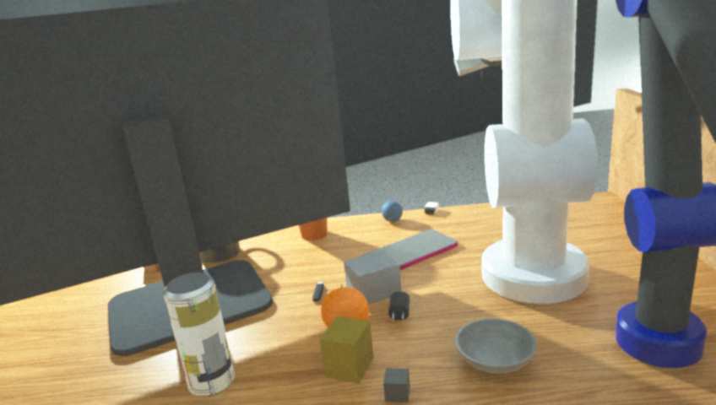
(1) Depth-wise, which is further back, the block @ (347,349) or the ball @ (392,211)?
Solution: The ball
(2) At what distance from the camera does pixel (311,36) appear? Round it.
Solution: About 29 inches
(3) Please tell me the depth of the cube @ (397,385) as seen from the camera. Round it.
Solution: About 22 inches
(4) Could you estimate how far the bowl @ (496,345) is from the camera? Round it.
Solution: About 25 inches
